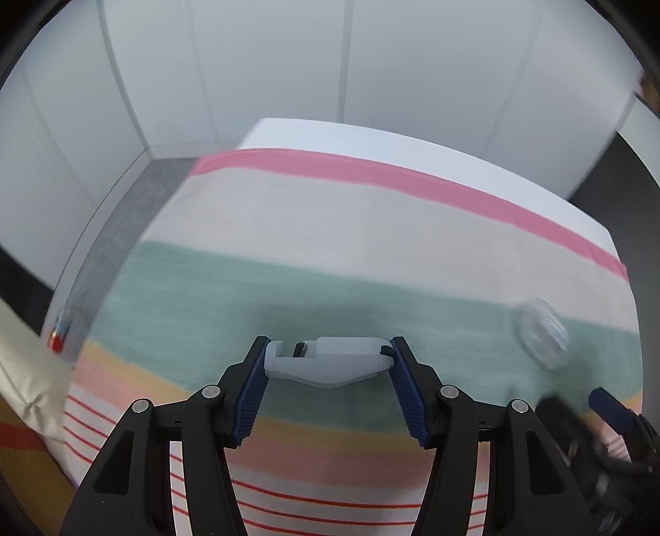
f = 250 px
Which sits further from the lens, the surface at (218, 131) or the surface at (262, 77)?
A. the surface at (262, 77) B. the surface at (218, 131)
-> B. the surface at (218, 131)
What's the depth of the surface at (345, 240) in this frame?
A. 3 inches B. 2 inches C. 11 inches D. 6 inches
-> D. 6 inches
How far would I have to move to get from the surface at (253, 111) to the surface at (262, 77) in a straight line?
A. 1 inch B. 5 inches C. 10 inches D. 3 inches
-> B. 5 inches
